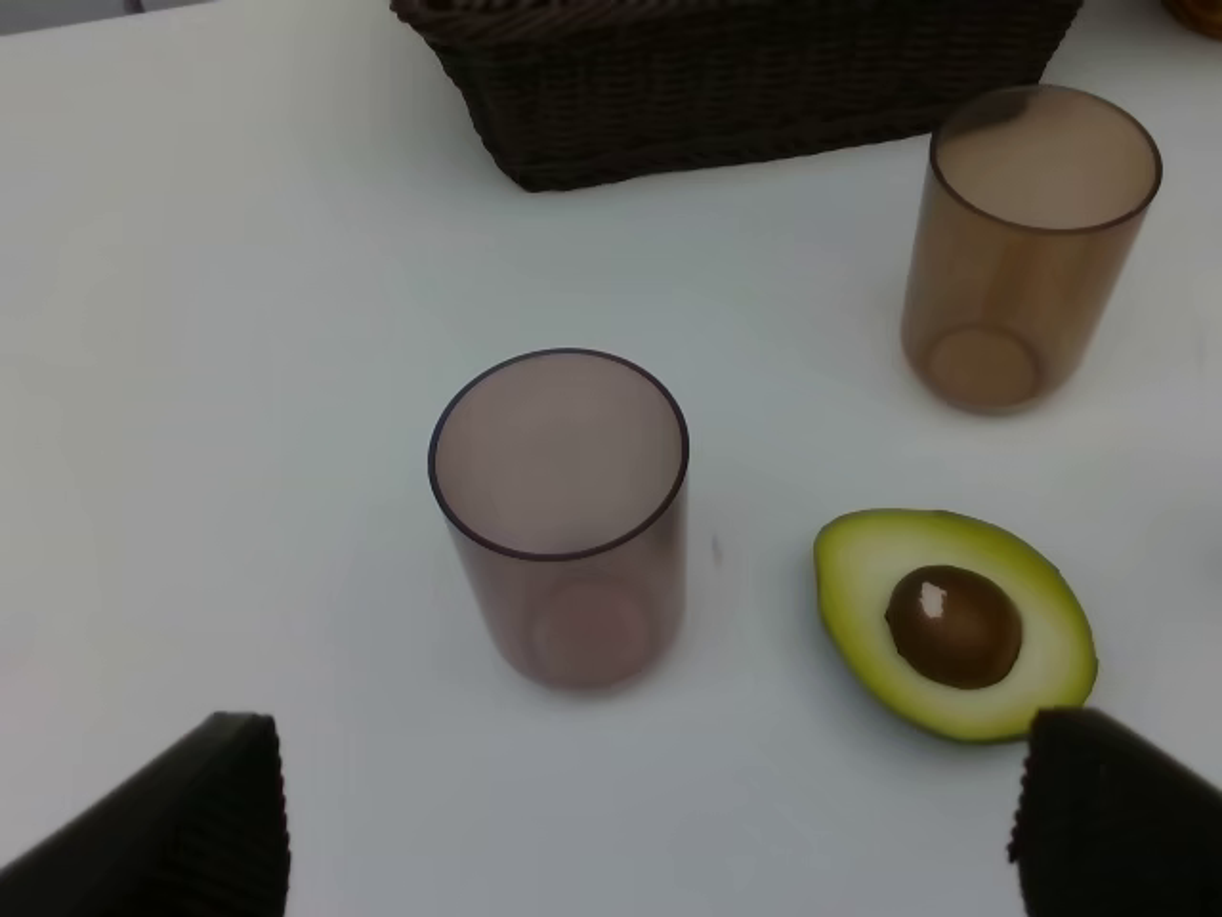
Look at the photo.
How wide must the gripper open to fit around the avocado at <951, 619>, in centimeters?
7.6

I'd like the distance from the camera to the translucent brownish-pink cup at <558, 453>. Report lengths in centimeters.
37.3

How far apart are the dark basket at <587, 90> and the avocado at <951, 619> in real space, point to point, in centimeters?
25.7

